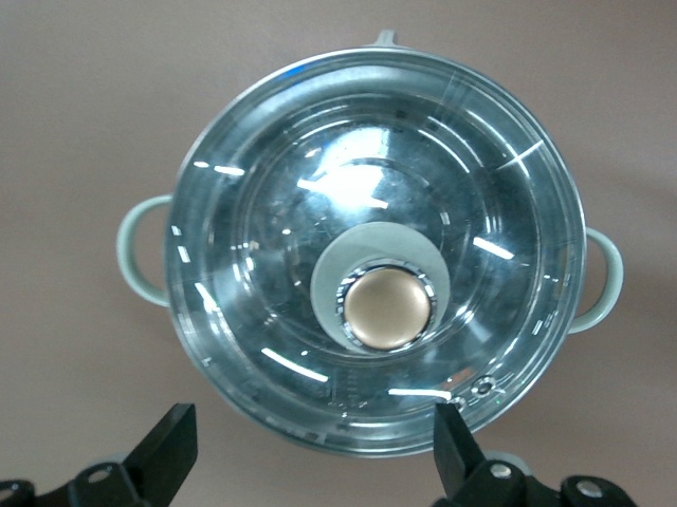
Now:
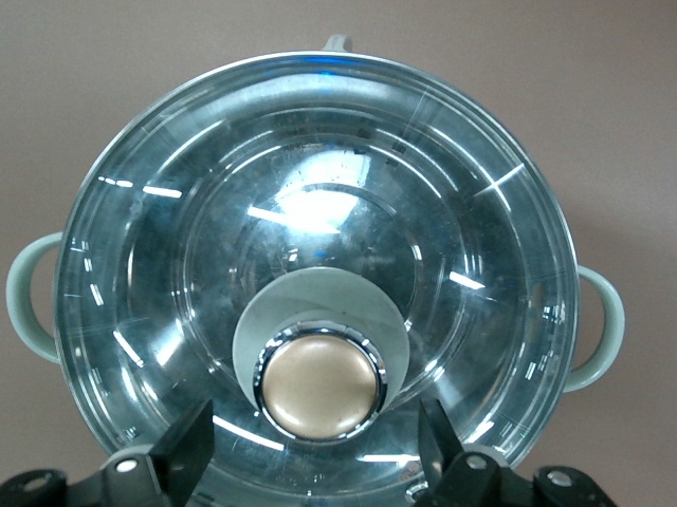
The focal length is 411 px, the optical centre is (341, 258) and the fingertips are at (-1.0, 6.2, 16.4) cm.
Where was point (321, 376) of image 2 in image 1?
[388, 300]
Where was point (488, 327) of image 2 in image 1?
[506, 281]
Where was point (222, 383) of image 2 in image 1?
[276, 329]
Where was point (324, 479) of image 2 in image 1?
[367, 403]
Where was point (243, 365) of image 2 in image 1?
[322, 298]
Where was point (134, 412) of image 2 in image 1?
[217, 344]
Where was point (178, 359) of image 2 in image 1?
[245, 306]
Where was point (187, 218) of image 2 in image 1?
[248, 191]
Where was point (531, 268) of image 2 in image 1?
[545, 229]
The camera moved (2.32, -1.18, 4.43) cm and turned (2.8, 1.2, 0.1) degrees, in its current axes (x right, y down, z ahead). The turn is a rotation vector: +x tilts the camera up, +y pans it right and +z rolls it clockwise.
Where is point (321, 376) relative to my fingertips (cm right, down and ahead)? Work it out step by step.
In image 1: (388, 300)
Lens distortion: small
Corrected for the turn = (388, 300) rotated by (-2.8, -1.2, -0.1) degrees = (380, 320)
Shift in x = 380 - 321 = 59 px
Pixels from centre = 380 - 341 = 39 px
Depth = (focal length * move right - pixels from centre * move ahead) / shift = (411 * 2.32 - 39 * 4.43) / 59 = (953.52 - 172.77) / 59 = 780.75 / 59 = 13.2 cm
Right of the camera = (x - centre x) * depth / focal length = (321 - 341) * 13.2 / 411 = -0.6 cm
Down from the camera = (y - centre y) * depth / focal length = (376 - 258) * 13.2 / 411 = 3.8 cm
Offset = (right, down, depth) - fingertips = (-0.6, 3.8, 13.2) - (-1.0, 6.2, 16.4) = (0.4, -2.4, -3.2) cm
Between the fingers? no
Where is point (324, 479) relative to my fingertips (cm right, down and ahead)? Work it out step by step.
In image 1: (367, 403)
Lens distortion: small
Corrected for the turn = (367, 403) rotated by (-2.8, -1.2, -0.1) degrees = (359, 426)
Shift in y = 426 - 479 = -53 px
Pixels from centre = 426 - 258 = 168 px
Depth = (focal length * move down - pixels from centre * move ahead) / shift = (411 * (-1.18) - 168 * 4.43) / (-53) = (-484.98 - 744.24) / (-53) = -1229.22 / (-53) = 23.2 cm
Right of the camera = (x - centre x) * depth / focal length = (324 - 341) * 23.2 / 411 = -1.0 cm
Down from the camera = (y - centre y) * depth / focal length = (479 - 258) * 23.2 / 411 = 12.5 cm
Offset = (right, down, depth) - fingertips = (-1.0, 12.5, 23.2) - (-1.0, 6.2, 16.4) = (0.0, 6.3, 6.8) cm
Between the fingers? no
